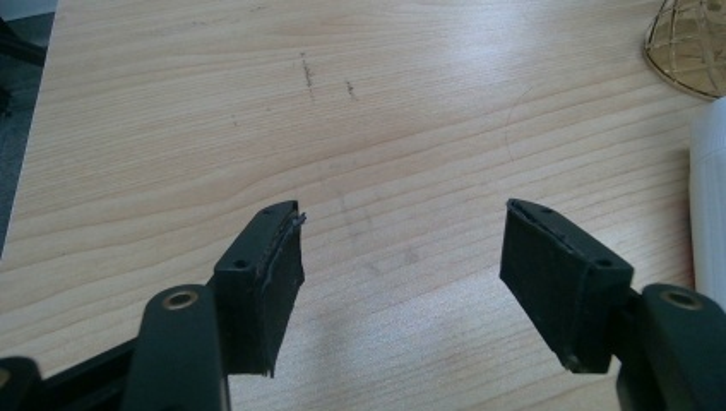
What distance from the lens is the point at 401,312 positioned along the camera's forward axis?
5.46 inches

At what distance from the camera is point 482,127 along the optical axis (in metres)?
0.18

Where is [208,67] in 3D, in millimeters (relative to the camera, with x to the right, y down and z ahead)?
(-88, -79, 212)

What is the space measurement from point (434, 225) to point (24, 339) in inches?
6.44

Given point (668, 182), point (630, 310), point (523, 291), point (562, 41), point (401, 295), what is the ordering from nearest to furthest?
point (630, 310) < point (523, 291) < point (401, 295) < point (668, 182) < point (562, 41)

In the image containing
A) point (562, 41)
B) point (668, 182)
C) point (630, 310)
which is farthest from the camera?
point (562, 41)

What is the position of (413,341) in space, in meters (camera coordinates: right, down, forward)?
(0.019, 0.049, 0.133)

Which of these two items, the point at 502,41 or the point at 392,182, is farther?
the point at 502,41

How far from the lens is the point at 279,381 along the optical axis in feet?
0.42

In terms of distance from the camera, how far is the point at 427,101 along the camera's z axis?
192 millimetres

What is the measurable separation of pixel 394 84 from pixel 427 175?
0.199 ft

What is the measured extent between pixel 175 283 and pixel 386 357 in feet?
0.29

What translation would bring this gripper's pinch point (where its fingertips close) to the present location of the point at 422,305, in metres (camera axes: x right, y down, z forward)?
(0.012, 0.031, 0.027)

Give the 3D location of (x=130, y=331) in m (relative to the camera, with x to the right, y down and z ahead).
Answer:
(-0.087, 0.048, 0.139)

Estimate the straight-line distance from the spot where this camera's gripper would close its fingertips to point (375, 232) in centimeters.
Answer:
4.4

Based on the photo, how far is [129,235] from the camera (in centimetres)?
15.9

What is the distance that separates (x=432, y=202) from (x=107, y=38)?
226 millimetres

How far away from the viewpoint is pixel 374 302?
0.14 m

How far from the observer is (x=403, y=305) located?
14.0 cm

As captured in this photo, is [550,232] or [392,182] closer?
[550,232]

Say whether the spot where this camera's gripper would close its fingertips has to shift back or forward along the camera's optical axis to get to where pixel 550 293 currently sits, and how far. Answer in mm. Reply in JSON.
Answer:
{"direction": "back", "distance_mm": 32}

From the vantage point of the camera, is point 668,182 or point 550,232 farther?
point 668,182

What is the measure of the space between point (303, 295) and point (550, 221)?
9.3 cm

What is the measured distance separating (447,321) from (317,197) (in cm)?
7.5

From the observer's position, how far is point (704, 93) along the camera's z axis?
0.606ft

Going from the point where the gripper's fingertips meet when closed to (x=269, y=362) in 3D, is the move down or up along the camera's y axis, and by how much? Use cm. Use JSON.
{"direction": "down", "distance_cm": 2.5}

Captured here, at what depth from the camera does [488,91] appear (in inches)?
7.66
